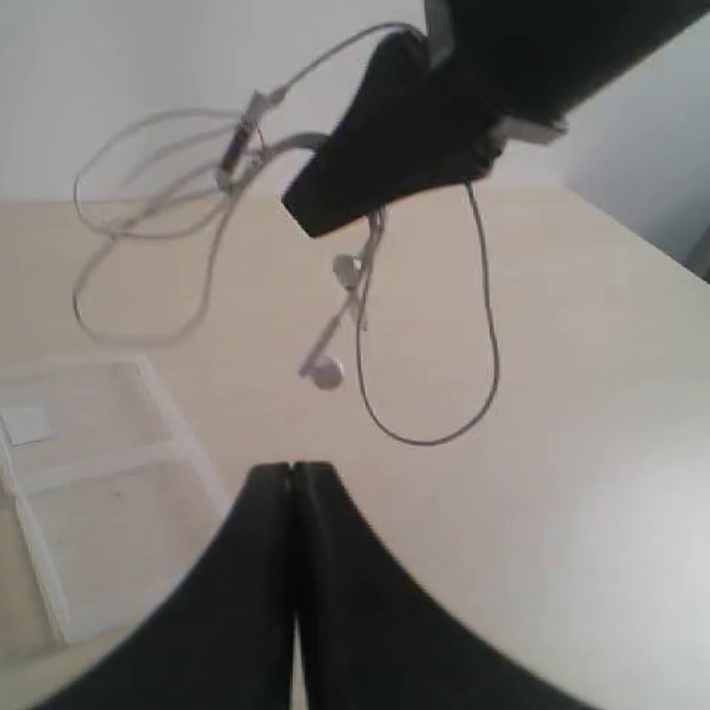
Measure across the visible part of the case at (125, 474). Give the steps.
Actual size ≈ 11.6 cm
Endpoints: (15, 512), (199, 450)
Size in pixels = √((199 - 15)² + (512 - 450)²) = 194 px
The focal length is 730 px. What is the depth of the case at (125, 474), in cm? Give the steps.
Distance = focal length × actual size / size in pixels = 730 × 11.6 / 194 = 43.6 cm
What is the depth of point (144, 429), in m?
0.469
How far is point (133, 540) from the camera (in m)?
0.404
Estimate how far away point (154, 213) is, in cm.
68.9
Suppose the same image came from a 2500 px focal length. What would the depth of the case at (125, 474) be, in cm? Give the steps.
Distance = focal length × actual size / size in pixels = 2500 × 11.6 / 194 = 149.5 cm
